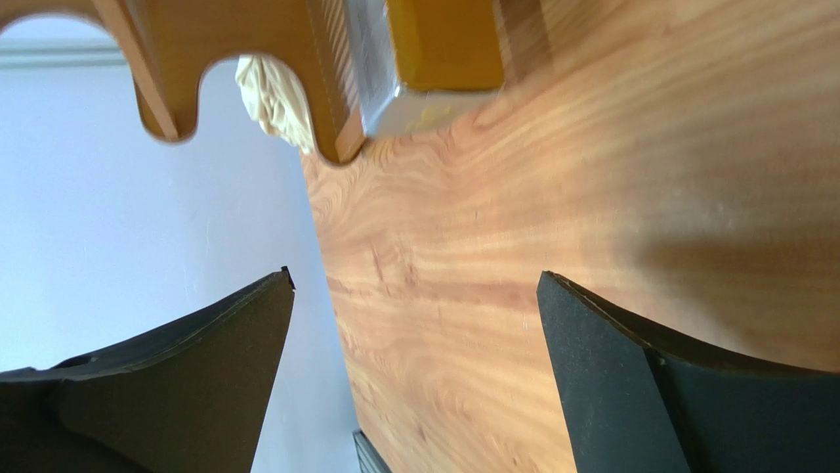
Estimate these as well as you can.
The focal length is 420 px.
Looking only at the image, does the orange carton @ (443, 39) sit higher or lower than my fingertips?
Higher.
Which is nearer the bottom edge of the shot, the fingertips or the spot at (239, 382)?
The spot at (239, 382).
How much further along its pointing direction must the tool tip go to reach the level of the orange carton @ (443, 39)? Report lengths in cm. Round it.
Roughly 5 centimeters.
